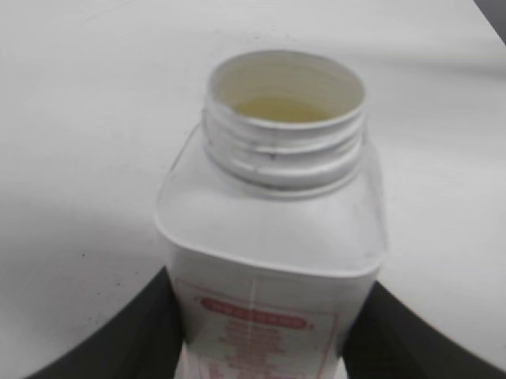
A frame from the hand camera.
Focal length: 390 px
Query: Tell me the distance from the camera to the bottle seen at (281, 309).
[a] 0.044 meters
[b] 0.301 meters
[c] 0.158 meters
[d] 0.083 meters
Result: d
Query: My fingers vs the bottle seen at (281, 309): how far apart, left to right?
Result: 0.004 meters to the right
